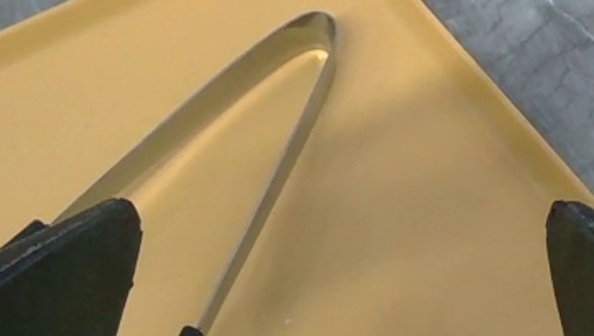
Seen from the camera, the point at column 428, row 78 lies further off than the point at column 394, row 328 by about 3.6cm.
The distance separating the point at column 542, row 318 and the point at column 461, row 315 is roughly 2.4cm.
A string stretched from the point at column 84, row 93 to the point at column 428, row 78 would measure 12.0cm.
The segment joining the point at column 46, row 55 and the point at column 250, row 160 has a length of 8.8cm.
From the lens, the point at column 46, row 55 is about 26.4cm away.
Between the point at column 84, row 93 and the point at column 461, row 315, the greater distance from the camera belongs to the point at column 84, row 93.
